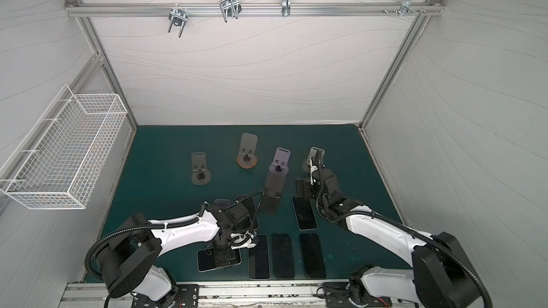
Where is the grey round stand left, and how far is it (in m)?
(200, 176), 1.059 m
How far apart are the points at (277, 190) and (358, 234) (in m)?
0.351
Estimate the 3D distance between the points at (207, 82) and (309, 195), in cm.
65.2
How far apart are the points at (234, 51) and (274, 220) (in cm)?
67.8
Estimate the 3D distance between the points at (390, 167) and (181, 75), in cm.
103.6
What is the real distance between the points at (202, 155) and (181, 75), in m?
0.372
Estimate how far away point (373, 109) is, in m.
1.177
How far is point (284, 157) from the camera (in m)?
1.015
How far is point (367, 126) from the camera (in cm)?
126.4
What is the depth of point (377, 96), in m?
1.125
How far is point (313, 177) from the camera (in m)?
0.691
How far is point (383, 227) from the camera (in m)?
0.533
